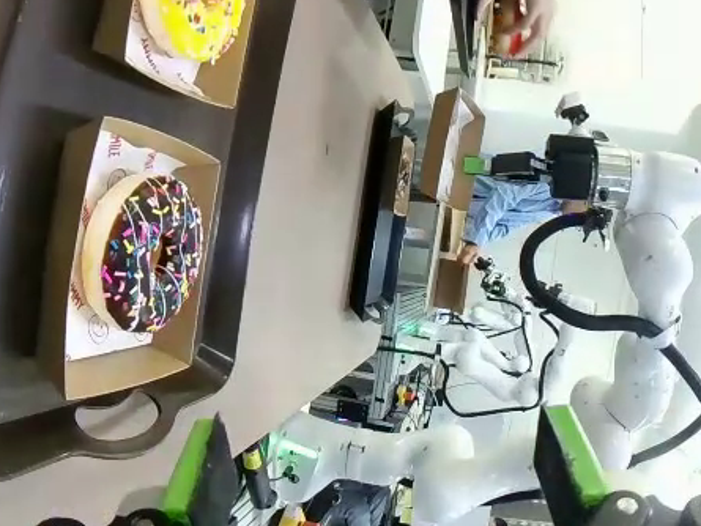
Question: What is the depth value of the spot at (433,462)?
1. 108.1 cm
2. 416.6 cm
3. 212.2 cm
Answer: 1

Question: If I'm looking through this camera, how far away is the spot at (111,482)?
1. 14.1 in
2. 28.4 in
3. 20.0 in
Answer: 1

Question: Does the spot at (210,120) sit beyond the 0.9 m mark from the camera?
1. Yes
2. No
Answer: 2

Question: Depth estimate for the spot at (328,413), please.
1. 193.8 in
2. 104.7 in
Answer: 2

